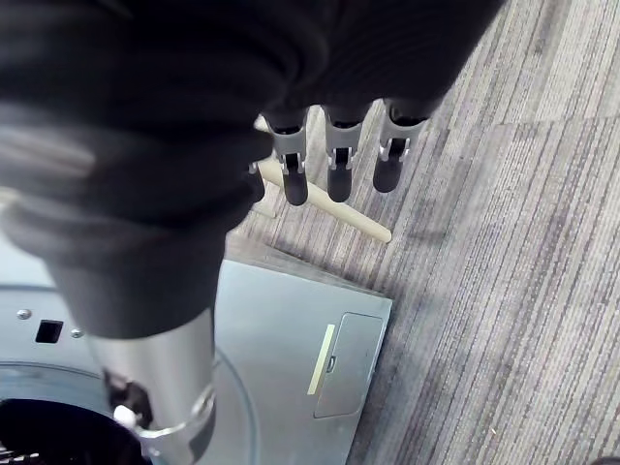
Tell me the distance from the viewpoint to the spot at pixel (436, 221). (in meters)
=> About 0.428 meters.
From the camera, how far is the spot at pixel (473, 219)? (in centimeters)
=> About 39.2 centimeters.
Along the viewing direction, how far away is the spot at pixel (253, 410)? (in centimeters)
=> About 30.6 centimeters.
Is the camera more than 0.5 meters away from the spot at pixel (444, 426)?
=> No.
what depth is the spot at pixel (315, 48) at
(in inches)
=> About 2.3 inches.
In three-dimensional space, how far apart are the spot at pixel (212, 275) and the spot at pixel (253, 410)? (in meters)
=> About 0.287 meters.
